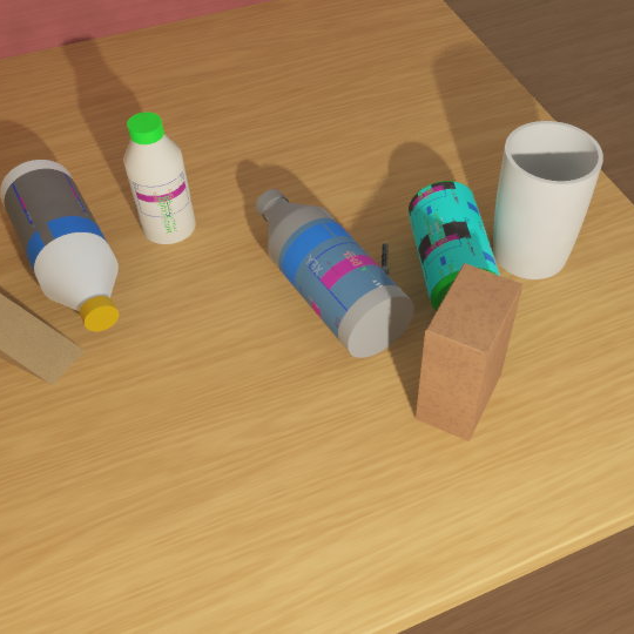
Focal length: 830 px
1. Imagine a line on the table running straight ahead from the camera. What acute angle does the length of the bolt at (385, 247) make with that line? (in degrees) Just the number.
7
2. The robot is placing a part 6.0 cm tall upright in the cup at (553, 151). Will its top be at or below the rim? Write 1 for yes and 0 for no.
1
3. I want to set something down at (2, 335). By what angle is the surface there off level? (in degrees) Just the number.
18
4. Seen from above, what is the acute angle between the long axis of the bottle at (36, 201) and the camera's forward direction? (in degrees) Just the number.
26
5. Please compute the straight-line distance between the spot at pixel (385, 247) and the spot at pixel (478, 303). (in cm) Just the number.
21.3
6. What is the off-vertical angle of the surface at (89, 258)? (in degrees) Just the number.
52
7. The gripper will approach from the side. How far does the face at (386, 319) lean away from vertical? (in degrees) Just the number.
0
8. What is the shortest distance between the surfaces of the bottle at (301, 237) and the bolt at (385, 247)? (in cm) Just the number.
2.4
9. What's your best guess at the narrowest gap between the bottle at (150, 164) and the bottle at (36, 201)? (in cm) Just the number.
4.0
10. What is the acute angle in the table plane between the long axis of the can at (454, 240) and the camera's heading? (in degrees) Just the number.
4
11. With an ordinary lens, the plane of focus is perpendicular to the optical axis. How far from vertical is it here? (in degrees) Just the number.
51
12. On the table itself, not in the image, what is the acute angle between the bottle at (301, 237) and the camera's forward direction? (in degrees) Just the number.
30
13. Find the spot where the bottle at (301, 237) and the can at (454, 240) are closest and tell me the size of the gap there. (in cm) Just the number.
2.2
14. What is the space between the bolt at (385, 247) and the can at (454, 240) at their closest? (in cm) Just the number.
2.8
